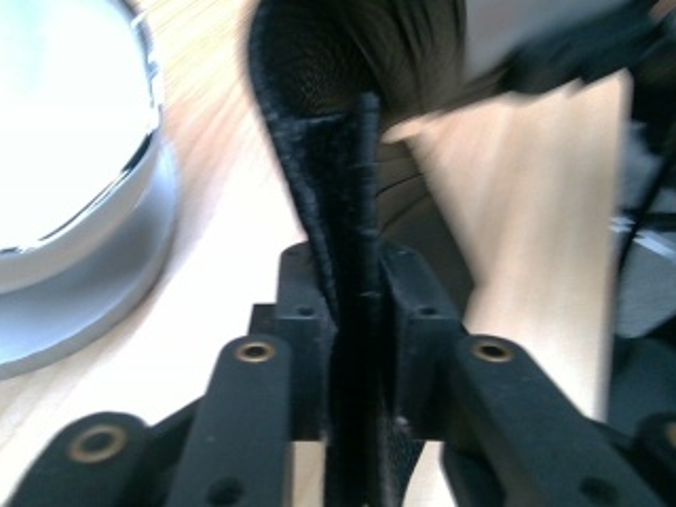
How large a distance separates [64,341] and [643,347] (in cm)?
40.8

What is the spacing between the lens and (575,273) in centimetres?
28.0

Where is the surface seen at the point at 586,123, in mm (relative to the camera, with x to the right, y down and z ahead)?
(187, -98, 362)

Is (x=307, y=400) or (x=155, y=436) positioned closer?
(x=155, y=436)

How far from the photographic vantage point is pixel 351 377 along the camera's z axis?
0.090 meters

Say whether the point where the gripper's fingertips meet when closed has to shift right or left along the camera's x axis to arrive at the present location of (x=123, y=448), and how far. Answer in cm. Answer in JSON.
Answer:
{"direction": "left", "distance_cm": 2.7}

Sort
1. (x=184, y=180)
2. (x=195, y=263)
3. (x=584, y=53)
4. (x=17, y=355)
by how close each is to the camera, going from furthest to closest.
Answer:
(x=184, y=180)
(x=195, y=263)
(x=17, y=355)
(x=584, y=53)

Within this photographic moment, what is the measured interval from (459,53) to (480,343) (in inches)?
3.79

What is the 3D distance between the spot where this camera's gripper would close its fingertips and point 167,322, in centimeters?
11.6

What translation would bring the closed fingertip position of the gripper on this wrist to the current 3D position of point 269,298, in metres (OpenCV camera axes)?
(-0.033, 0.014, 0.104)

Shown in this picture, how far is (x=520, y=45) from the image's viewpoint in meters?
0.140

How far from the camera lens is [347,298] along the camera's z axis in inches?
3.52

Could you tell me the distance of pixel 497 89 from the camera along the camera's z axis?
0.517 feet

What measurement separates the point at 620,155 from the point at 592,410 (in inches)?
8.09

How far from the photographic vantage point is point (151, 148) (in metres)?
0.157

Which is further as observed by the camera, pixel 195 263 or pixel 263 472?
pixel 195 263

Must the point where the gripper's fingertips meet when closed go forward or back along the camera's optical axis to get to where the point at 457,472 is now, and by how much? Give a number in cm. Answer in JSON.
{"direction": "back", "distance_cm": 4.3}

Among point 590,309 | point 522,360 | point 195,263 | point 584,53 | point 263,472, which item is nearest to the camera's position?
point 263,472

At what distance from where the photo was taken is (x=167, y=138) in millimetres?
248

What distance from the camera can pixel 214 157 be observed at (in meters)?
0.251

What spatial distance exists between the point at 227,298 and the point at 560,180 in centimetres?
23.8

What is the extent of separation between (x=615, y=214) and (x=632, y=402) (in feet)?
0.451

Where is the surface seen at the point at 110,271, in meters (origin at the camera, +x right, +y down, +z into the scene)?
(-0.098, 0.008, 0.189)

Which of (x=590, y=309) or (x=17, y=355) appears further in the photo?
(x=590, y=309)

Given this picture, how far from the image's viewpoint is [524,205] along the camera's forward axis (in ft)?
0.976

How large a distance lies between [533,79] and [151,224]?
0.533 feet

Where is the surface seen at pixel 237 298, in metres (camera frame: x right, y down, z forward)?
(-0.048, 0.021, 0.213)
